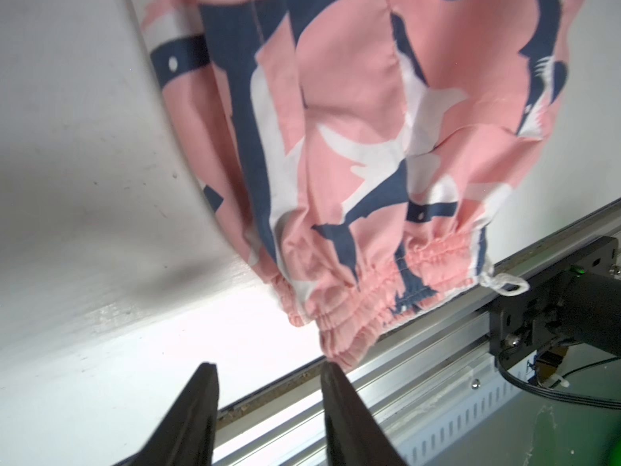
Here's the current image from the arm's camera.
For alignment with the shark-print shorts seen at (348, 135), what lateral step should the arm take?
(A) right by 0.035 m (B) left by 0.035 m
A
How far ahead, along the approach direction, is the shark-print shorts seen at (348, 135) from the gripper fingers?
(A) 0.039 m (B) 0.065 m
B
